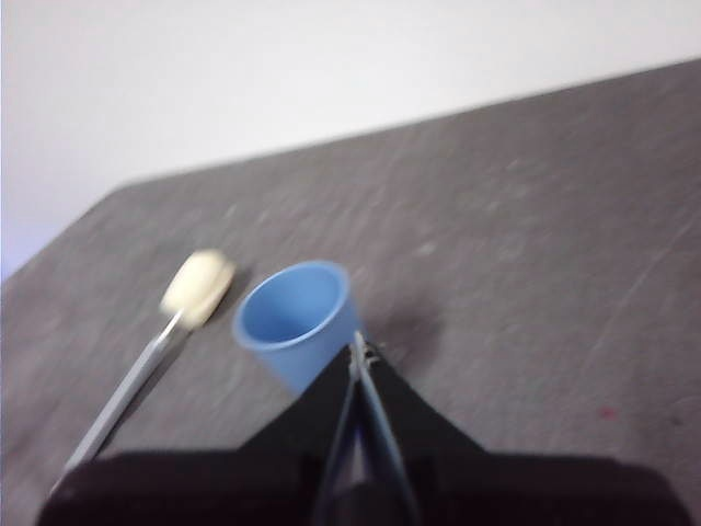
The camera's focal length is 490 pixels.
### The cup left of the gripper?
Yes

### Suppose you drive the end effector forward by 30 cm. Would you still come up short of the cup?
No

